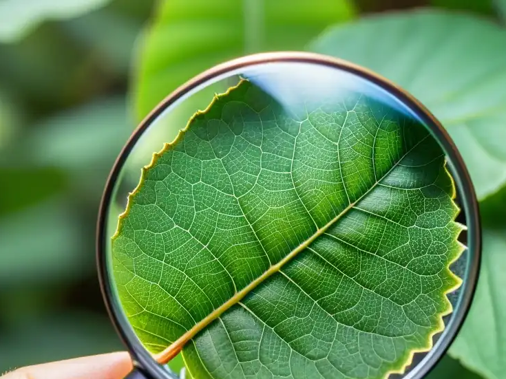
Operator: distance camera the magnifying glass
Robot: 23 cm
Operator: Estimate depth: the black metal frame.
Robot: 23 cm
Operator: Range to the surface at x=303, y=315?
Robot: 23 cm
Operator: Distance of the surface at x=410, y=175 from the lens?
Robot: 23 cm
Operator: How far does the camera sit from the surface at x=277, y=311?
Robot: 23 cm
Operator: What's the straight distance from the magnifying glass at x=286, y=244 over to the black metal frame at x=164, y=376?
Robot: 5 cm
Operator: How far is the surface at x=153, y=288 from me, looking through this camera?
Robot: 23 cm
